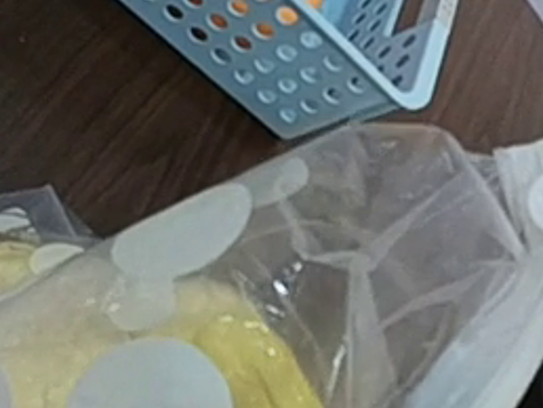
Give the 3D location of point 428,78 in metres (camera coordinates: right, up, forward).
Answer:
(0.070, 0.057, 0.310)

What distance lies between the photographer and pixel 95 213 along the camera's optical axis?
28.3 centimetres

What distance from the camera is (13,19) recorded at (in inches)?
10.94

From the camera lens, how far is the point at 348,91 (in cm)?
30.4

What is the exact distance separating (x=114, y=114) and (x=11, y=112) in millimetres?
48

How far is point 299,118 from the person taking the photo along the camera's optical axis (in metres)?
0.333

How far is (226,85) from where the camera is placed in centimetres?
33.3

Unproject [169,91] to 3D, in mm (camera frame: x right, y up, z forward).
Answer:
(-47, 51, 321)

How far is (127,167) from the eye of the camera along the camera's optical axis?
0.298 m

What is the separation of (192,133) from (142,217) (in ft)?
0.164

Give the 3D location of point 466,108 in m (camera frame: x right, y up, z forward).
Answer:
(0.137, 0.068, 0.484)

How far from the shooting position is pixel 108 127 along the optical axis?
297 mm

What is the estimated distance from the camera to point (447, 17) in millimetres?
337

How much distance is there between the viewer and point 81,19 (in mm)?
299
